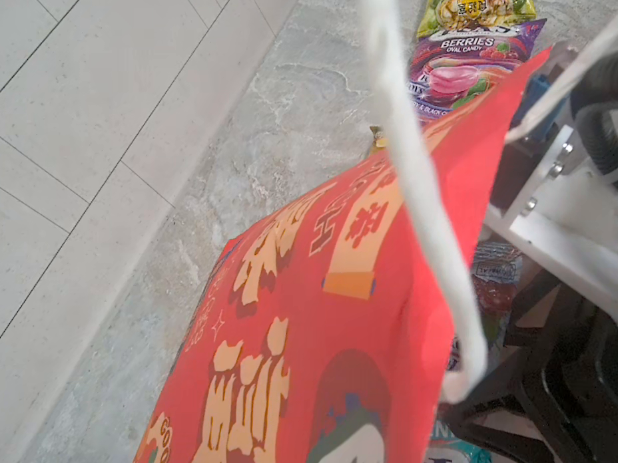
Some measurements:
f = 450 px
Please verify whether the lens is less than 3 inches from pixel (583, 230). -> nope
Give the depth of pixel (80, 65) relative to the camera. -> around 21.0 inches
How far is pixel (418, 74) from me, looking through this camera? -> around 18.5 inches
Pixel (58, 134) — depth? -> around 20.5 inches
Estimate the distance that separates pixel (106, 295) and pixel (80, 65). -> around 9.5 inches
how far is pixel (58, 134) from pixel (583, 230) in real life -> around 20.6 inches
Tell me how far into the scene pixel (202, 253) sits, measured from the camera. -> around 20.7 inches
